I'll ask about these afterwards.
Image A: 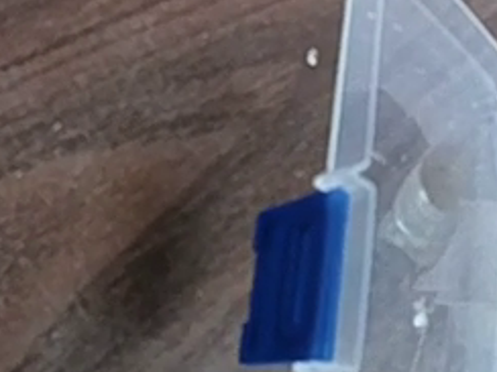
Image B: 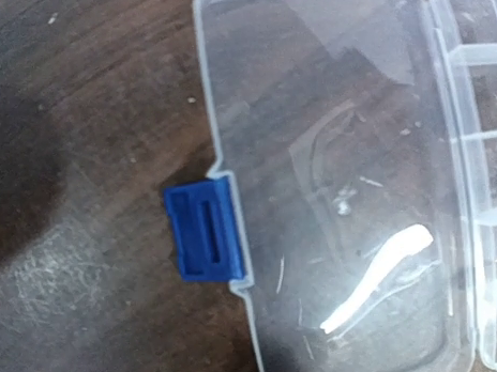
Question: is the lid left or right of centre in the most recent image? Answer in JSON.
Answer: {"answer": "right"}

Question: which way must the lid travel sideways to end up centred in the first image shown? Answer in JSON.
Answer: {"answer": "left"}

